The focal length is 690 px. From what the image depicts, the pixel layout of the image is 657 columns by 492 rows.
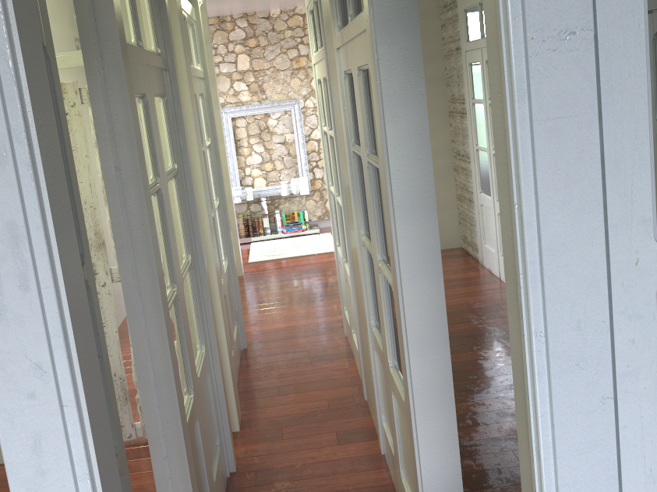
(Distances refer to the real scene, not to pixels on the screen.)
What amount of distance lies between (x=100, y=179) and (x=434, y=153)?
4439mm

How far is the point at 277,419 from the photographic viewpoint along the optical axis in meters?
4.20

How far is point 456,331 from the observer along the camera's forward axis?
5264 mm

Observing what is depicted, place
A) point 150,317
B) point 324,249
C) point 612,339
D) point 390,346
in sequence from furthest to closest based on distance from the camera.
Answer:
point 324,249 > point 390,346 > point 150,317 > point 612,339

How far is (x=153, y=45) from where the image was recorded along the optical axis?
3.06 meters

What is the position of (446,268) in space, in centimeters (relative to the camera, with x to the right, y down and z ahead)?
(117, 22, 694)

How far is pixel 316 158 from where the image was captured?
9.38m

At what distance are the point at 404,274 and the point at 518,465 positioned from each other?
5.53 feet

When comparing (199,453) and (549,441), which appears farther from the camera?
(199,453)

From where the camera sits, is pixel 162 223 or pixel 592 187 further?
pixel 162 223

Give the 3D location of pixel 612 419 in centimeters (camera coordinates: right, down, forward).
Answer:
(43, 26, 108)

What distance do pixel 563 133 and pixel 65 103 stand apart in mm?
3250

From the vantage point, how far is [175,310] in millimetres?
2794

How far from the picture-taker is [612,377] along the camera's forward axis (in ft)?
3.50

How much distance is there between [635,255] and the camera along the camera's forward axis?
1040 millimetres

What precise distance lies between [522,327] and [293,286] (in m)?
5.90

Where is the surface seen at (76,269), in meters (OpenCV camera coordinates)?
(-0.39, 0.04, 1.07)

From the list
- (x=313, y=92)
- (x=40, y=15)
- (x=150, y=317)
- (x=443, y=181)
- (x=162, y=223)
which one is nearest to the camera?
(x=40, y=15)

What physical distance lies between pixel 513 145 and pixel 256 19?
8.48 meters

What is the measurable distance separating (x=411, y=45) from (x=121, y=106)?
911 mm

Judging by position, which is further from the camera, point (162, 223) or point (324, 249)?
point (324, 249)

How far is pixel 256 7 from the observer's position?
8.44 meters

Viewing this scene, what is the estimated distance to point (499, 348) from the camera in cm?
486
